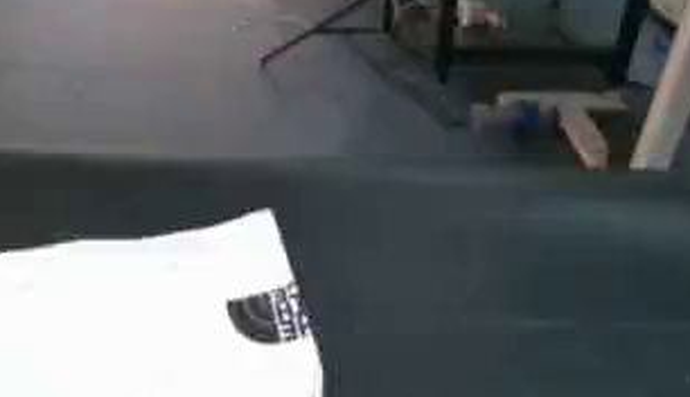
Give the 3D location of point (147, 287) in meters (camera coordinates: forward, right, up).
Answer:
(0.271, -0.075, -0.034)

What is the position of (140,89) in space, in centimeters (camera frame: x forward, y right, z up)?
(223.4, -63.0, 33.5)

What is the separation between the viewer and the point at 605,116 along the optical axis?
6.944 feet

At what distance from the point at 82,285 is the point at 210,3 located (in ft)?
8.746

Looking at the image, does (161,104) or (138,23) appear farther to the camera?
(138,23)

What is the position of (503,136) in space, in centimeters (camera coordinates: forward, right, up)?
(202.7, 41.2, 15.9)

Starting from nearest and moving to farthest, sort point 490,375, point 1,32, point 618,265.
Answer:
point 490,375 → point 618,265 → point 1,32

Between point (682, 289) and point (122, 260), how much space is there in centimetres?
21.2

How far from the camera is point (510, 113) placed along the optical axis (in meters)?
2.103

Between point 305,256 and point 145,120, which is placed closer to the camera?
point 305,256

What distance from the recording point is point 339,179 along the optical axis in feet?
1.105

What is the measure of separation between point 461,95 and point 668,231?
196.5 cm

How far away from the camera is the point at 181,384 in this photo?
0.234 m

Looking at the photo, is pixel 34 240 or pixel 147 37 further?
pixel 147 37

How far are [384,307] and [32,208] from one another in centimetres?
15.9

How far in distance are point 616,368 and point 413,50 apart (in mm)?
2286

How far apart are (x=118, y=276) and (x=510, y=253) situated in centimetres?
15.4

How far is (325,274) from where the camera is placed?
0.284m

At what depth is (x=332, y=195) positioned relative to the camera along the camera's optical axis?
12.86 inches

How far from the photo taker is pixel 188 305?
0.264 m

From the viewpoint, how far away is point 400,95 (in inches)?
88.62

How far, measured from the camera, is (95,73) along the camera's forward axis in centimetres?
229.8

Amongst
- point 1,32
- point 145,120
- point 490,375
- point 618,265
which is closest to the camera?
point 490,375
